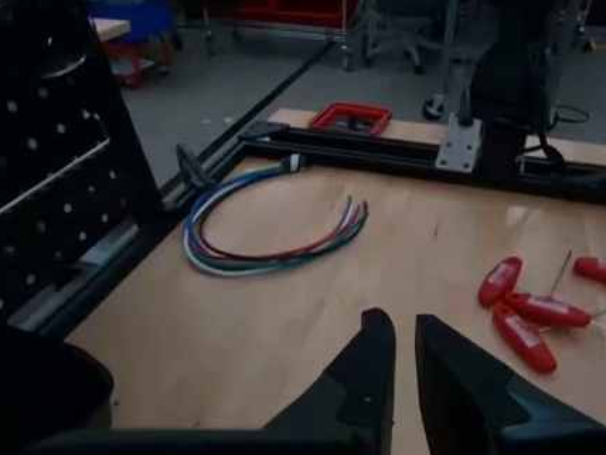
How far away along the pointing direction is the peg board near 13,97 from the gripper fingertips?
a: 53.8 cm
b: 28.4 cm
c: 15.0 cm
Answer: b
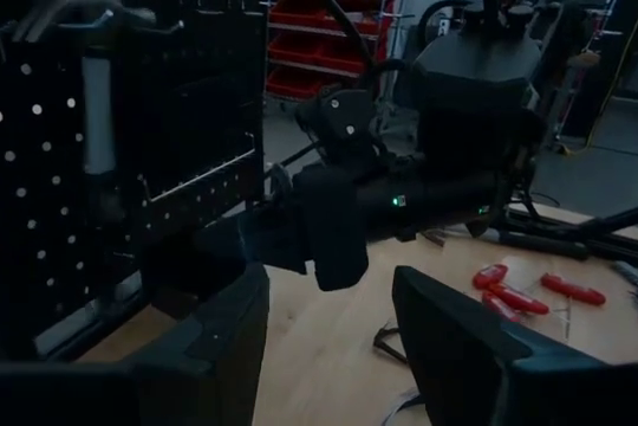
How far away along the pointing direction is the grey shaft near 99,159 from the gripper fingertips?
a: 46.3 cm
b: 28.5 cm
c: 17.6 cm
d: 10.8 cm
Answer: b
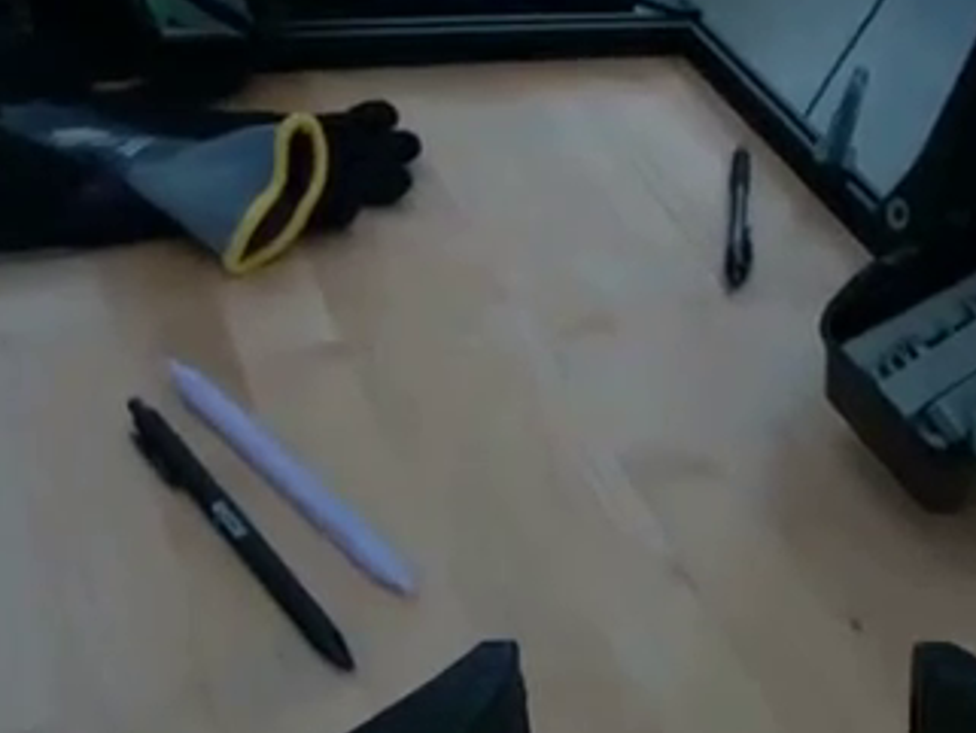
How far away along the pointing direction is the black pen near 159,442 from the gripper fingertips?
a: 13.1 cm
b: 25.1 cm
c: 6.9 cm
d: 48.0 cm
Answer: b
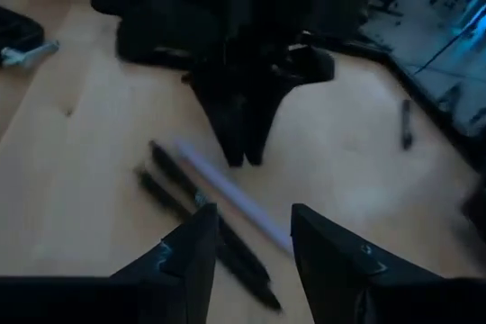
How far away along the pointing direction is the black pen near 255,284 from the gripper fingertips?
a: 9.0 cm
b: 5.9 cm
c: 21.2 cm
d: 13.8 cm
Answer: b
